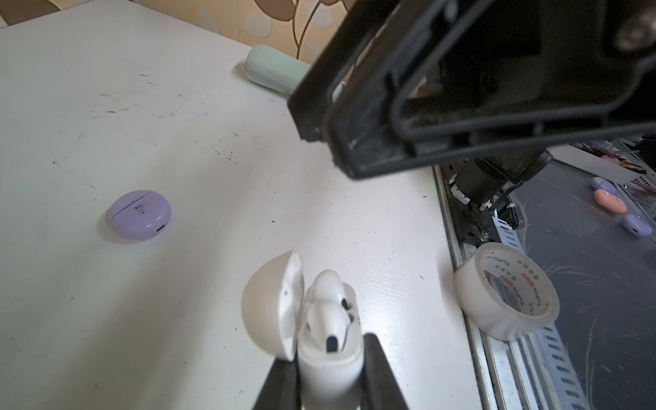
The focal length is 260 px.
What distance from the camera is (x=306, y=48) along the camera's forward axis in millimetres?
621

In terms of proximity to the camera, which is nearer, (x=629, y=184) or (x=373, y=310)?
(x=373, y=310)

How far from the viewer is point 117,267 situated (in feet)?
0.770

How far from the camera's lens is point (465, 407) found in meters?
0.243

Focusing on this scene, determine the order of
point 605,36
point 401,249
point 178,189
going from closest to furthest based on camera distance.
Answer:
1. point 605,36
2. point 178,189
3. point 401,249

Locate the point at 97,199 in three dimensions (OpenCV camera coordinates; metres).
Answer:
(-0.235, -0.005, 0.267)

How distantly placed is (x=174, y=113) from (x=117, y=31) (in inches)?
9.46

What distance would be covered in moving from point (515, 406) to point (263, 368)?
0.247 m

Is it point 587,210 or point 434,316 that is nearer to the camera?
point 434,316

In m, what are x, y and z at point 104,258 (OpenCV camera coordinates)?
(-0.201, 0.045, 0.236)

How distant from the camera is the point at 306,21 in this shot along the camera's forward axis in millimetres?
583

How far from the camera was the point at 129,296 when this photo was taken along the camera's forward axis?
0.733ft

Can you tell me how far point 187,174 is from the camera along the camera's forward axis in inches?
12.41

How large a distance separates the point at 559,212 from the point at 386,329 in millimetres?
465

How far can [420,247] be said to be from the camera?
0.348 metres

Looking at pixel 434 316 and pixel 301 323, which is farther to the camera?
pixel 434 316

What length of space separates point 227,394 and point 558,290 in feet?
1.436

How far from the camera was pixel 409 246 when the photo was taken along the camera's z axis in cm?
34.3

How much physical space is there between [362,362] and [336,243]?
239 mm

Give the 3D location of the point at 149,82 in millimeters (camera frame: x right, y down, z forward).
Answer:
(-275, -178, 400)

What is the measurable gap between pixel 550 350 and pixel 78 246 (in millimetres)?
506

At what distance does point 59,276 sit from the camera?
0.219 metres

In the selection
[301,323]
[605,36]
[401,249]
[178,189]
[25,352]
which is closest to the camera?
[605,36]
